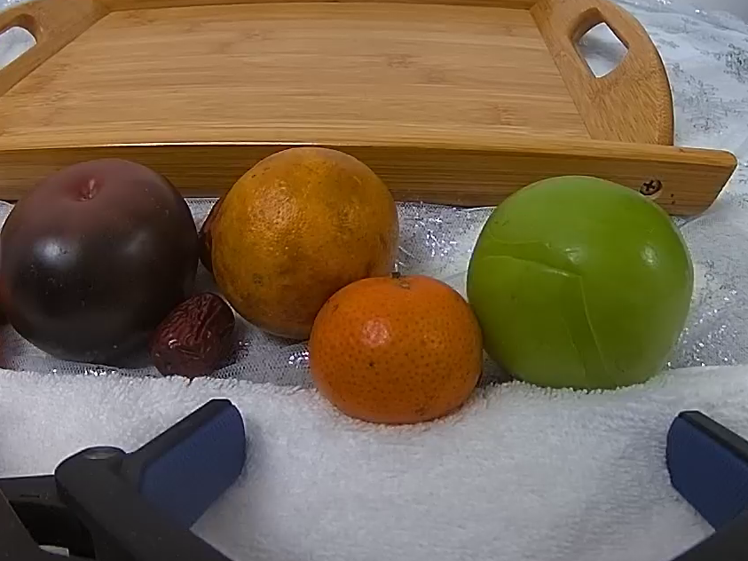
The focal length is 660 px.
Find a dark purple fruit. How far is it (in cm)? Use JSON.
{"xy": [97, 260], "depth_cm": 15.7}
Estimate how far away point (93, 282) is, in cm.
15.6
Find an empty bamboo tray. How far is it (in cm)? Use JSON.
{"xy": [301, 65], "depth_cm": 31.9}
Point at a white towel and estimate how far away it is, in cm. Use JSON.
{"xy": [460, 491], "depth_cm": 13.6}
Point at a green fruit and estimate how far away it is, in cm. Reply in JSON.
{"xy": [580, 282], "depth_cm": 14.7}
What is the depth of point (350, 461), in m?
0.14
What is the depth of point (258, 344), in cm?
17.9
